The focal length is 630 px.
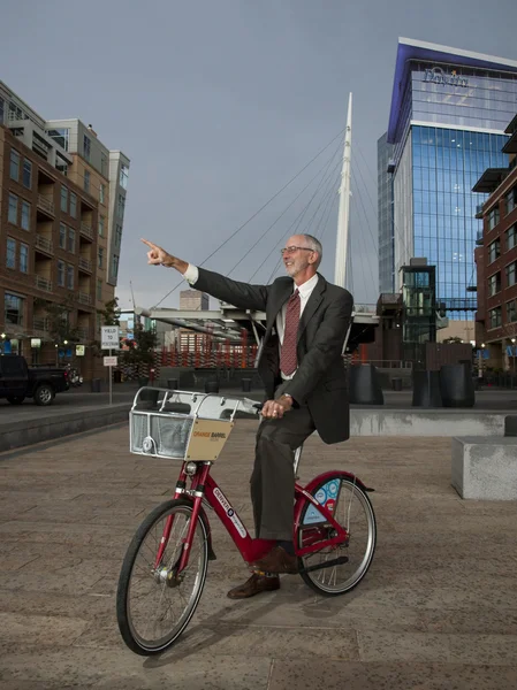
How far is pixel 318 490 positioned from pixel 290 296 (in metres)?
1.05

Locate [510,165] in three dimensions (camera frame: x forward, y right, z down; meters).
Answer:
(55.41, 22.32, -15.95)

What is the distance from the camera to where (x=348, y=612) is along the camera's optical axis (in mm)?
3189

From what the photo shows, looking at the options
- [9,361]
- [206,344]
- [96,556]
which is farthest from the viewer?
[206,344]

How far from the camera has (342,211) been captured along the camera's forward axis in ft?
107

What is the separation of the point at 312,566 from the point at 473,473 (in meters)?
3.29

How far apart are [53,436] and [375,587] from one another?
9.25 meters

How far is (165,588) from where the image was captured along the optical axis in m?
2.66

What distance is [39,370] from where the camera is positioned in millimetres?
21031

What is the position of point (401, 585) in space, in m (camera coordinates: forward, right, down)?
(3.61, 0.82, 1.39)

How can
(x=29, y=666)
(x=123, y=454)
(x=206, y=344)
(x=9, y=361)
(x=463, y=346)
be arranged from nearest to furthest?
(x=29, y=666) < (x=123, y=454) < (x=9, y=361) < (x=463, y=346) < (x=206, y=344)

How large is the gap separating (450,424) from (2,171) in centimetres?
3581

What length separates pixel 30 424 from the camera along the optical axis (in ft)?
34.9

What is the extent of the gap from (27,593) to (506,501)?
4.39 meters

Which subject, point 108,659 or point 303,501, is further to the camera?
point 303,501

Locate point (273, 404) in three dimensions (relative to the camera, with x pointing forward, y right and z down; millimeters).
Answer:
(2846, 68, 270)

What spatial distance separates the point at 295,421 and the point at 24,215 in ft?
143

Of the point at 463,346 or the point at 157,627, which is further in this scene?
the point at 463,346

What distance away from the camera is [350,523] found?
3529mm

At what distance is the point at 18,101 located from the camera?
153 feet

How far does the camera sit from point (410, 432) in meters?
11.9

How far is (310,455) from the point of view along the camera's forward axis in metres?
9.29

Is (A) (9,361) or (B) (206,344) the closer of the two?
(A) (9,361)
